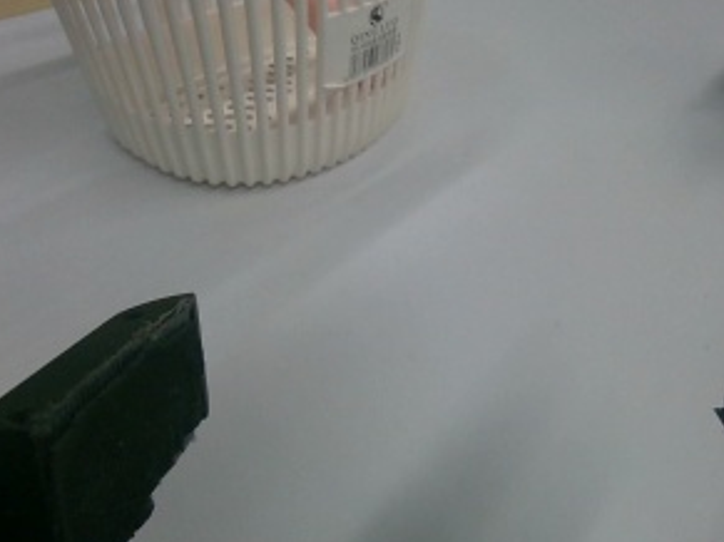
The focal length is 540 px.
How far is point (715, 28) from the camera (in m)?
0.420
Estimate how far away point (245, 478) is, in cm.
15.5
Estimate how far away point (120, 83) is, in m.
0.197
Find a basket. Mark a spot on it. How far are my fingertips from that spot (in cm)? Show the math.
Where the fingertips would meet: at (464, 314), depth ≈ 11.4 cm
Basket: at (252, 80), depth ≈ 19.3 cm
Forward = object depth − fingertip depth = 19.3 − 11.4 = 7.9 cm
Right of the fingertips ≈ -6.9 cm
Down from the fingertips ≈ -7.9 cm
Distance = √(forward² + right² + down²) = √(7.9² + (-6.9)² + (-7.9)²) = 13.1 cm
